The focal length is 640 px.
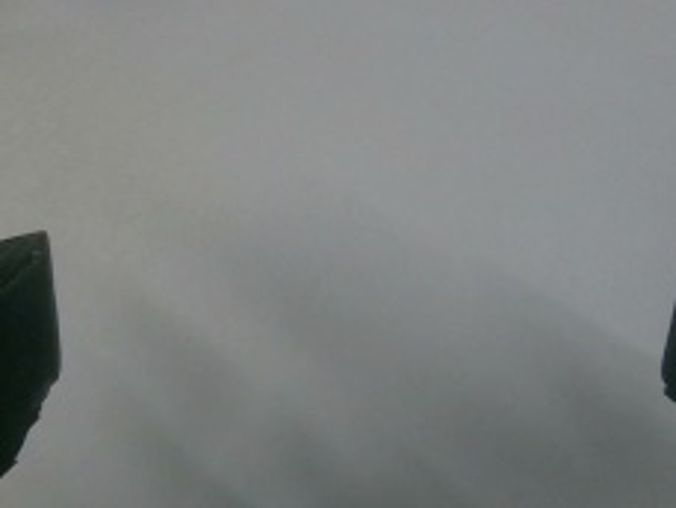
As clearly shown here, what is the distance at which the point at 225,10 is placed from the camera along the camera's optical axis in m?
0.229

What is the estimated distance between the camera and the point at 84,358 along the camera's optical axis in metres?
0.147

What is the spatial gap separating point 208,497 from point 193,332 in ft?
0.126

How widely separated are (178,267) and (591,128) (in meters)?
0.127

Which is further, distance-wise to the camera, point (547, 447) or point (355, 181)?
point (355, 181)

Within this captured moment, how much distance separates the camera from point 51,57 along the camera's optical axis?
0.212 metres

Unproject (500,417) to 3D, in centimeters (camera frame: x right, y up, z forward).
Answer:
(3.4, -3.5, 14.2)

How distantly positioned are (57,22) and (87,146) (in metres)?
0.069

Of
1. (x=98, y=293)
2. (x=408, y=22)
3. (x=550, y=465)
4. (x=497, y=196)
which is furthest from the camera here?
(x=408, y=22)

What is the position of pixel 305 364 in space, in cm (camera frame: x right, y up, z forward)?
(-0.8, -2.5, 14.8)

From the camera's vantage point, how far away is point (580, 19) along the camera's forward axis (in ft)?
0.745

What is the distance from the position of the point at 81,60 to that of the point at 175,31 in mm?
34

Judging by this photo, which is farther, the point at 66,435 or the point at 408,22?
the point at 408,22

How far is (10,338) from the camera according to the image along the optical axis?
0.233 feet

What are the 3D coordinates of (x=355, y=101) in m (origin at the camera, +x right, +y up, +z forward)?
(0.005, 0.048, 0.200)

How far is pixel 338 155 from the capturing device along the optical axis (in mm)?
187

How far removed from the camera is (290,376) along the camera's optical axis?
14.6 cm

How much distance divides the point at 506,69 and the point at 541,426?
0.392 feet

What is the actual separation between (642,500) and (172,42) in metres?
0.189

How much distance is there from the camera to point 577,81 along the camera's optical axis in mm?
207

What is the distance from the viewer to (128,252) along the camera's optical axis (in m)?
0.165

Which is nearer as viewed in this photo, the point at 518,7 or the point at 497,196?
the point at 497,196

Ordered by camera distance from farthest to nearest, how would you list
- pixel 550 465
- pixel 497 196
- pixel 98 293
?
pixel 497 196
pixel 98 293
pixel 550 465
